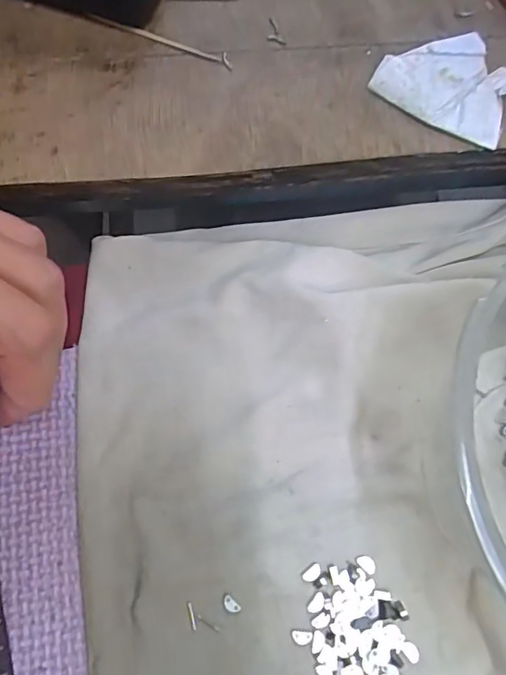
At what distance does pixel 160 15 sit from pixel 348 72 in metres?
0.08

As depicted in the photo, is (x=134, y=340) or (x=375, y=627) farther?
(x=134, y=340)

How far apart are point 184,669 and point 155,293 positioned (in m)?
0.13

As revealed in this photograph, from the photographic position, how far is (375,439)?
0.652 feet

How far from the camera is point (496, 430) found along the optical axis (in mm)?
213

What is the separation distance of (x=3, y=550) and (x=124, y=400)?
0.214 ft

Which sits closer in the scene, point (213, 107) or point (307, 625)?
point (307, 625)

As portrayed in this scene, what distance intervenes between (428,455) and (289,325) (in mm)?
71

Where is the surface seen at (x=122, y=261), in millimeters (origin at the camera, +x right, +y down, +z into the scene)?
(-53, -31, 223)

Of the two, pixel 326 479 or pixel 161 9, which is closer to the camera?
pixel 326 479

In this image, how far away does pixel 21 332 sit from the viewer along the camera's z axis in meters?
0.16

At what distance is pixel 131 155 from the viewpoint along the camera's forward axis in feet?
0.67

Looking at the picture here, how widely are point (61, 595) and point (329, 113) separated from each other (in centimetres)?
20.1

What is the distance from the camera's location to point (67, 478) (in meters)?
0.20

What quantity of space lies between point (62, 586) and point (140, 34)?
8.30 inches

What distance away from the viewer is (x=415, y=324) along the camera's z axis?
0.20 m

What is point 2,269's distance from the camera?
16.6 centimetres

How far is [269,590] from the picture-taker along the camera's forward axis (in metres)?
0.19

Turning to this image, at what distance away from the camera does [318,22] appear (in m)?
0.22

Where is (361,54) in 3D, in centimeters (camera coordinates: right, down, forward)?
(4.4, -11.5, 21.9)

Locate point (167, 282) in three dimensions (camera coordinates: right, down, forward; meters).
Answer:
(-0.034, -0.022, 0.220)
